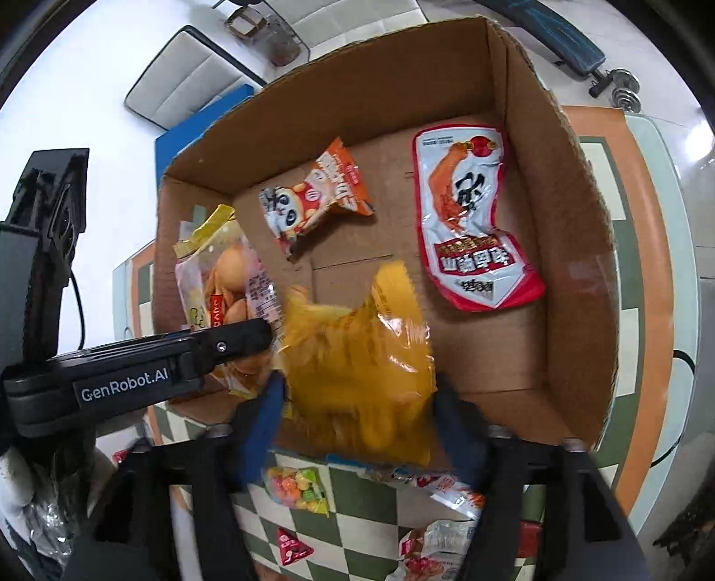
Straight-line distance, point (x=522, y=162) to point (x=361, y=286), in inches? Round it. 7 in.
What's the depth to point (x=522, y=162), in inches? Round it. 7 in.
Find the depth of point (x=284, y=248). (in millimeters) 252 mm.
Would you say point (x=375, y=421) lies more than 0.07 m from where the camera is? Yes.
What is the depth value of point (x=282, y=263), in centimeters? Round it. 28 cm.
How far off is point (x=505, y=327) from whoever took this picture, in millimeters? 189 mm.
